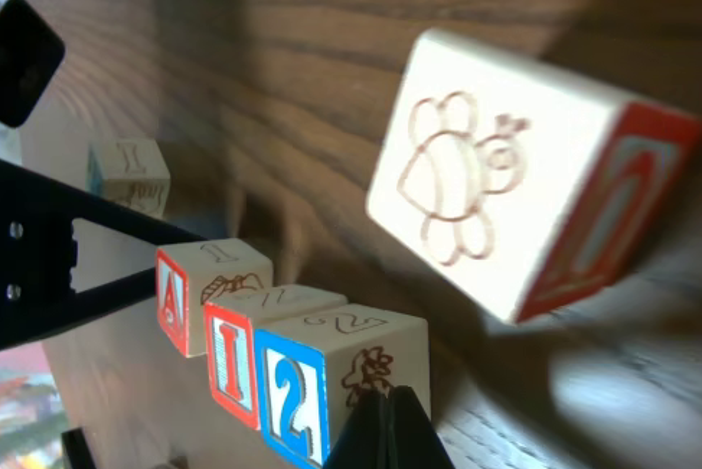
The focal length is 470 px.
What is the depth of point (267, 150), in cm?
15.2
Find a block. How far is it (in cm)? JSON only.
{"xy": [534, 158], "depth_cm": 5.0}
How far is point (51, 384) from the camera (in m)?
1.159
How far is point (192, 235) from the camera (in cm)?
18.4
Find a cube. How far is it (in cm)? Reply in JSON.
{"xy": [214, 269], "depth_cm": 14.5}
